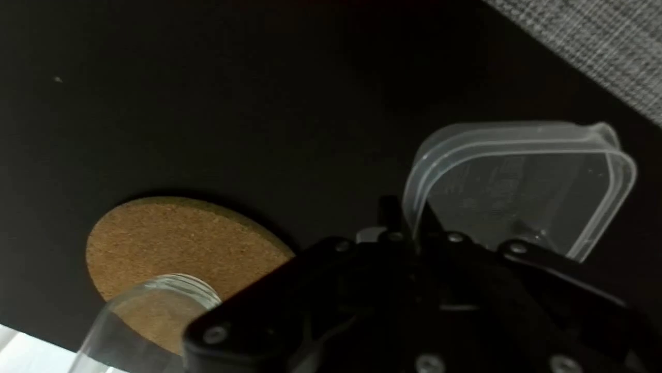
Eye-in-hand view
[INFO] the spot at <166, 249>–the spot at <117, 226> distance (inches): 1.4
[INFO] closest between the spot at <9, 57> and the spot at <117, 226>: spot at <9, 57>
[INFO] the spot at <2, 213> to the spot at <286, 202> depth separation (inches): 1.7
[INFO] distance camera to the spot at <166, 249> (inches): 10.7
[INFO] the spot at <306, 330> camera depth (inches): 4.3
